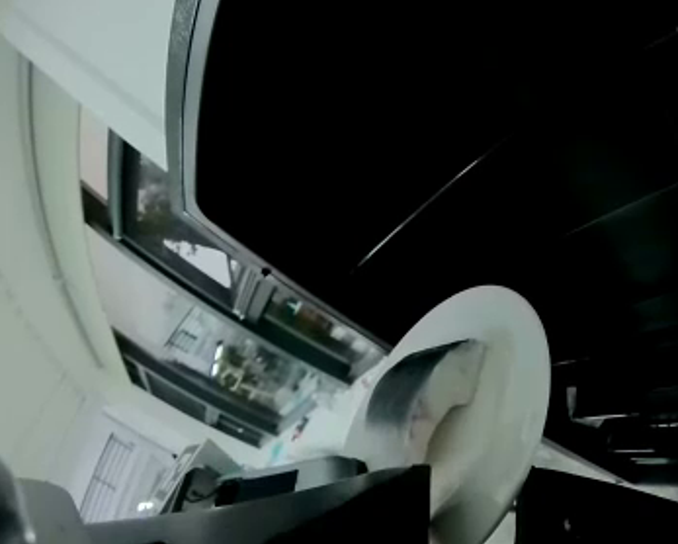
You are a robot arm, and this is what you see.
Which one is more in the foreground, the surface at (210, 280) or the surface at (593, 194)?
surface at (593, 194)
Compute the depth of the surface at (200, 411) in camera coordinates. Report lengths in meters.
3.18
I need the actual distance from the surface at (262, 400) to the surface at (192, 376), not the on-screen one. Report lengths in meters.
0.68
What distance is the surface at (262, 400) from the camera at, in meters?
2.72
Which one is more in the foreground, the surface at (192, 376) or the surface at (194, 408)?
surface at (192, 376)
